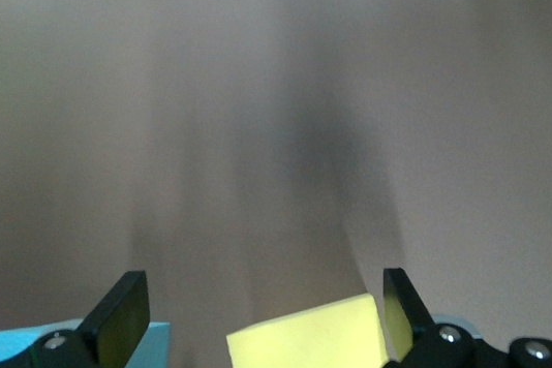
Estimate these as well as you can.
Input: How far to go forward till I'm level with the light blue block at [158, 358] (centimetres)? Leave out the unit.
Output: 4.4
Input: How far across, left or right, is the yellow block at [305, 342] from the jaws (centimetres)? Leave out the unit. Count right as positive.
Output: +1.6
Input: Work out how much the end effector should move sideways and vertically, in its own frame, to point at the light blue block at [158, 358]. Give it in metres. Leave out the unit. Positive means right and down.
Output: (-0.061, +0.069)
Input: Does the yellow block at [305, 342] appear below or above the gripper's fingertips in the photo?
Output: below
